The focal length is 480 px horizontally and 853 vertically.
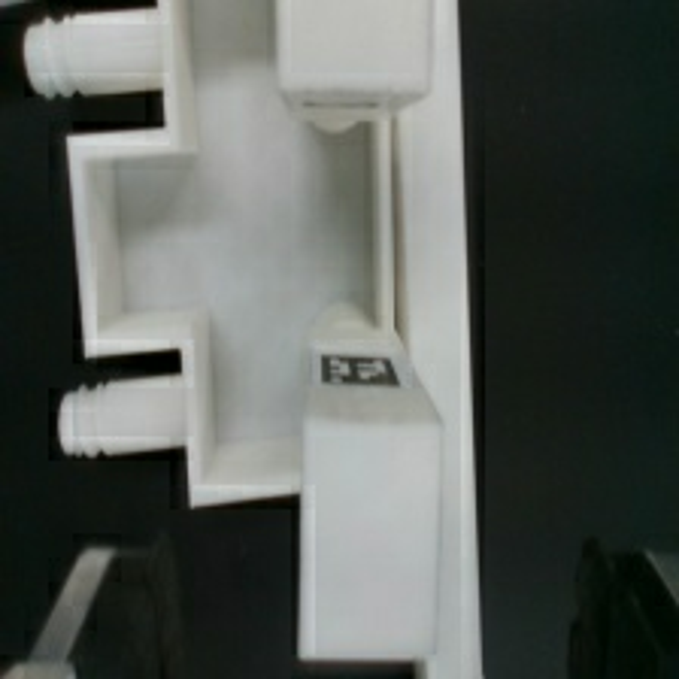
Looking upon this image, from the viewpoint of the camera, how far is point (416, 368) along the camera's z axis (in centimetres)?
16.2

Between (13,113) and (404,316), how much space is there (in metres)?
0.145

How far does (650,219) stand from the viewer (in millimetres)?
189

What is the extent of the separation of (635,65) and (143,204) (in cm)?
18.7

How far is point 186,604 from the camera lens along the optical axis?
0.194 metres

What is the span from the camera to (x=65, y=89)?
0.159 metres

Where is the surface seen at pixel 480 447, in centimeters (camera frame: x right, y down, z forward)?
(5.5, 2.6, 19.4)

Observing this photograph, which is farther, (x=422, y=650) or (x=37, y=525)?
(x=37, y=525)

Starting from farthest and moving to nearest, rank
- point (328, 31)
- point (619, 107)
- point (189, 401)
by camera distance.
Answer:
1. point (619, 107)
2. point (189, 401)
3. point (328, 31)

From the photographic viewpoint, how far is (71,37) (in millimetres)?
152

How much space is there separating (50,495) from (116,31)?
104mm

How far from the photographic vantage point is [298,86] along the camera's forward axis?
9.4cm

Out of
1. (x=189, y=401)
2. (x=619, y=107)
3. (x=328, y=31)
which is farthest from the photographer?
(x=619, y=107)

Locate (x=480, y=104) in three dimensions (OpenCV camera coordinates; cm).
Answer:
(5.1, -4.9, 18.1)

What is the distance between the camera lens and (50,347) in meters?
0.180

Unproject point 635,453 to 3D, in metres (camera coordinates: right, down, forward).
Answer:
(0.120, 0.028, 0.199)

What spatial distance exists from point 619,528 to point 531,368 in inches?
2.25

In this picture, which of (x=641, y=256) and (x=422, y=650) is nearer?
(x=422, y=650)

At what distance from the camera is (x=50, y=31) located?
0.499ft

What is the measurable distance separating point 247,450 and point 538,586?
4.92 inches

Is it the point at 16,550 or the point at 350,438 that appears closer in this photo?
the point at 350,438

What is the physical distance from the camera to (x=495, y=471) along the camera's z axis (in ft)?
0.641

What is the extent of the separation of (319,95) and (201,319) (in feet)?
0.290
